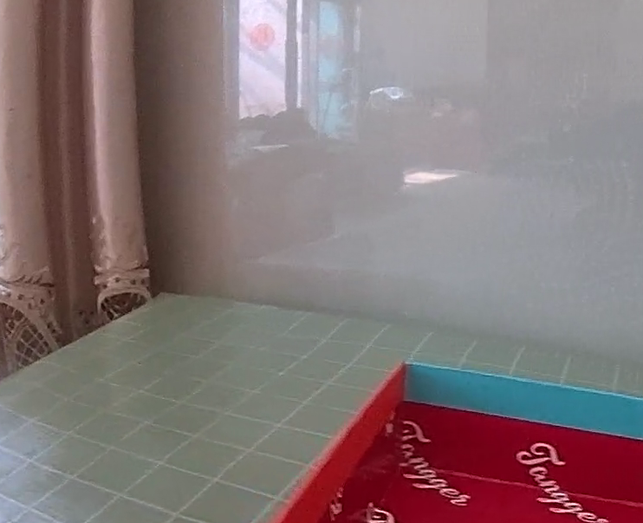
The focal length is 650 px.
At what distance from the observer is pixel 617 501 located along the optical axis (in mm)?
282

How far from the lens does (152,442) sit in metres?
0.353

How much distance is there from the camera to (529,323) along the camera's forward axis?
530mm

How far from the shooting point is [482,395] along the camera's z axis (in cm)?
30.2

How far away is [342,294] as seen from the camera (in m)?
0.610

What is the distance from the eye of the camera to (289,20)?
586mm

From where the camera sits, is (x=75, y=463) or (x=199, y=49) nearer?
(x=75, y=463)

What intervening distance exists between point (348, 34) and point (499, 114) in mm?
155

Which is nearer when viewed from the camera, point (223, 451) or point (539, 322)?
point (223, 451)

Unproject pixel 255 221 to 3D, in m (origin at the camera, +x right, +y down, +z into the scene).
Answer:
(-0.065, -0.041, 0.641)

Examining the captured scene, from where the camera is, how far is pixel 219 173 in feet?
2.139

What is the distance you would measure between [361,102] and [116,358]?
0.299 m

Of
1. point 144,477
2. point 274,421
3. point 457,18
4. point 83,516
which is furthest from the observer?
point 457,18

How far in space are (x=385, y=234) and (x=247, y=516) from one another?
0.341 meters

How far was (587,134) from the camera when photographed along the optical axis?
0.483 meters

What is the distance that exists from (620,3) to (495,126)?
0.492ft

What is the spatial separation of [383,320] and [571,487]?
0.317 metres

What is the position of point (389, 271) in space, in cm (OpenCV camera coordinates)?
(6.1, 0.9, 58.4)

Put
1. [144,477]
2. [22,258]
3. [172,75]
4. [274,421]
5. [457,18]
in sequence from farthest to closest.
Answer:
[172,75] → [22,258] → [457,18] → [274,421] → [144,477]

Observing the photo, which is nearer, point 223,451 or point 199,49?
point 223,451

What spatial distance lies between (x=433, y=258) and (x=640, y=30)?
0.265 metres

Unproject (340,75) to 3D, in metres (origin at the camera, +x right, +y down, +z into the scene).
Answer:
(0.014, -0.170, 0.573)

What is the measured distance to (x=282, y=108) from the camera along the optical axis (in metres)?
0.606
